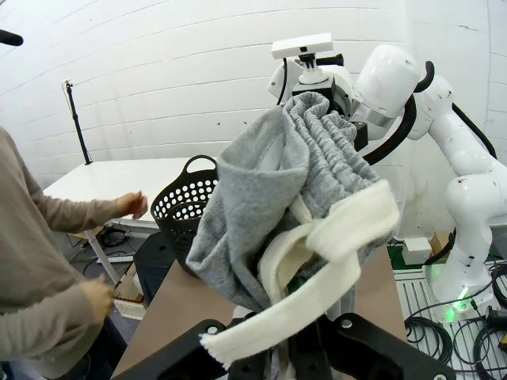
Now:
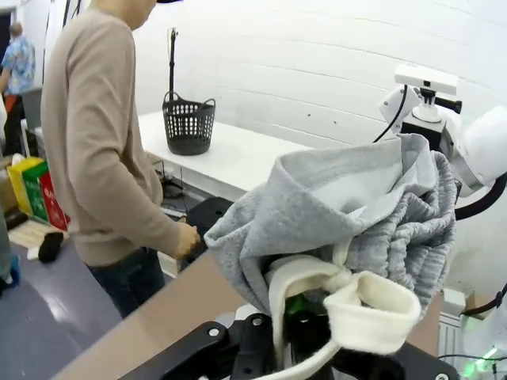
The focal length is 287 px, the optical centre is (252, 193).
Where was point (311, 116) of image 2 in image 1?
[221, 124]
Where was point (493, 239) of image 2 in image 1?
[436, 177]
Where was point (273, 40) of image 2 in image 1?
[164, 63]
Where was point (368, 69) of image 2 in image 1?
[261, 61]
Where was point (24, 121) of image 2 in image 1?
out of view
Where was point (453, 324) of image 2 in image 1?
[418, 278]
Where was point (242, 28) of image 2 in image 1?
[131, 60]
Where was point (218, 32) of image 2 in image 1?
[110, 71]
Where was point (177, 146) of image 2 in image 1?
hidden
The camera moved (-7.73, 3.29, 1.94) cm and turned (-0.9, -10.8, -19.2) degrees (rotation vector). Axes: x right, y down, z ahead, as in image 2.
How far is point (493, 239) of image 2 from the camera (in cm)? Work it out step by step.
In image 1: (436, 177)
Lens distortion: too large to triangulate
Depth by eye ~ 130.1 cm
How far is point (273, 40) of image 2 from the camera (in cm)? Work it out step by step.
In image 1: (164, 63)
Lens distortion: too large to triangulate
Depth by eye ~ 158.1 cm
